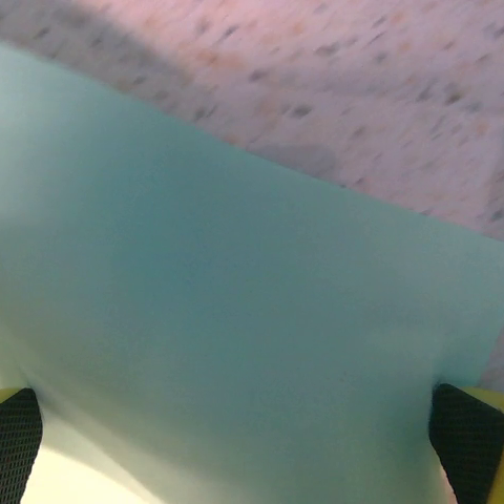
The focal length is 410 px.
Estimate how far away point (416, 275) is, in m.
0.089
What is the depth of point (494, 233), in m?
0.087
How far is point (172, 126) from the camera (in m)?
0.088
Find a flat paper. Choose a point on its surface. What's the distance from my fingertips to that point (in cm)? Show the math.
Where the fingertips would meet: pixel (236, 408), depth ~ 9.3 cm
Flat paper: pixel (208, 315), depth ~ 9.4 cm
Forward = object depth - fingertip depth = 9.4 - 9.3 = 0.1 cm
Right of the fingertips ~ -0.6 cm
Down from the fingertips ~ -2.1 cm
Total distance = sqrt(forward**2 + right**2 + down**2) = sqrt(0.1**2 + (-0.6)**2 + (-2.1)**2) = 2.2 cm
